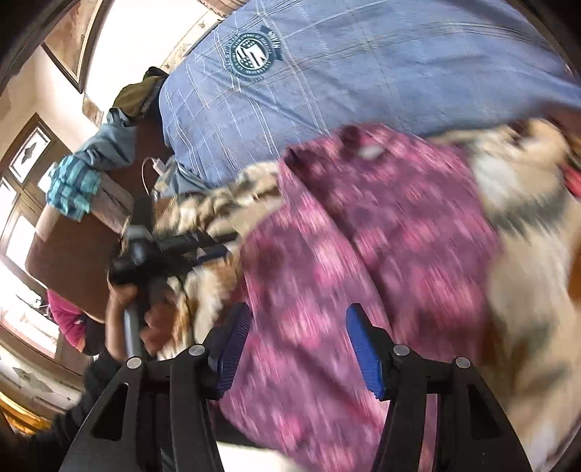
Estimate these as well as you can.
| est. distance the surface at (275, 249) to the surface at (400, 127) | 11.4 inches |
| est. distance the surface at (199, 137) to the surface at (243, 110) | 7.6 inches |
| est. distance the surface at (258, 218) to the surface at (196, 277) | 6.9 inches |
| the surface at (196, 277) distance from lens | 16.4 inches |
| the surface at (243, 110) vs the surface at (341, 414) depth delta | 10.6 inches |
